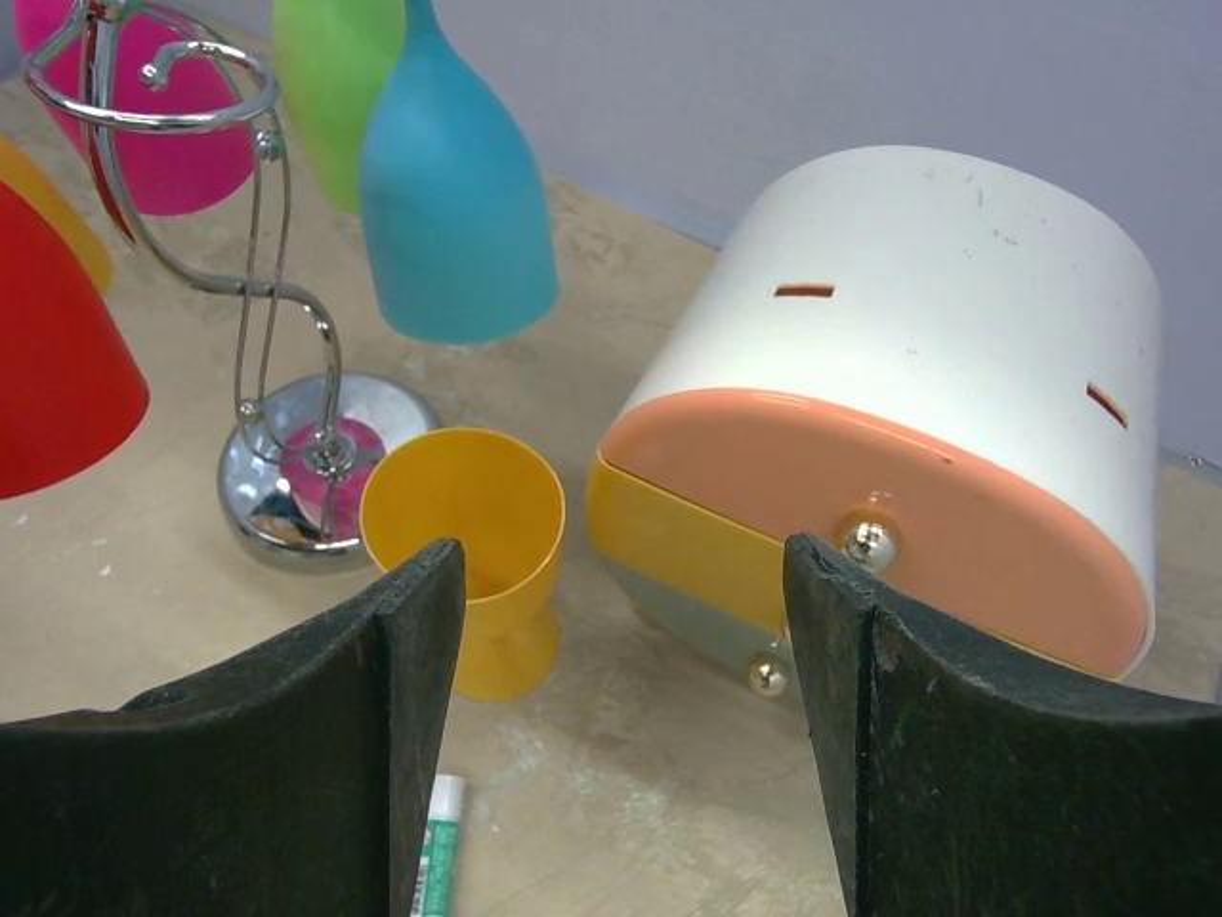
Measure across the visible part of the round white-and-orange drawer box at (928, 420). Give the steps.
Physical size ≈ 20.3 cm
Edges: (615, 420), (1154, 420)
Size in pixels = 1154 - 615 = 539 px
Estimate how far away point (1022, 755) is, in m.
0.060
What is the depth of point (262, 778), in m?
0.068
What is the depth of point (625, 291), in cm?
60.9
